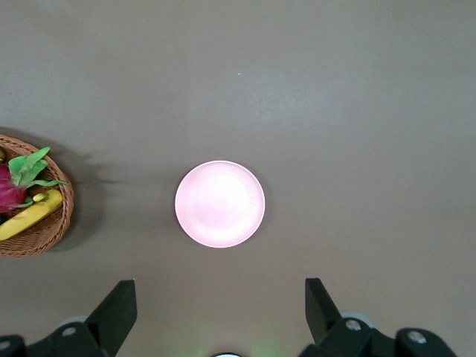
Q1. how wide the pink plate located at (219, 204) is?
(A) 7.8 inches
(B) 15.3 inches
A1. (A)

